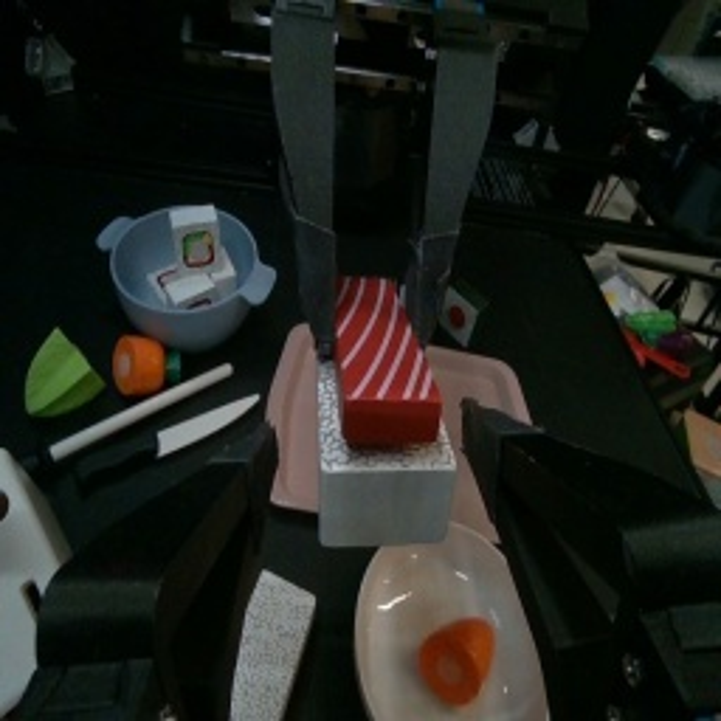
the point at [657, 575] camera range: 7.1cm
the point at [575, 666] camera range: 9.9cm
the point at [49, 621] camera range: 6.8cm
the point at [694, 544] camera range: 7.3cm
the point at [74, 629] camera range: 6.8cm
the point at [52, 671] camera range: 6.8cm
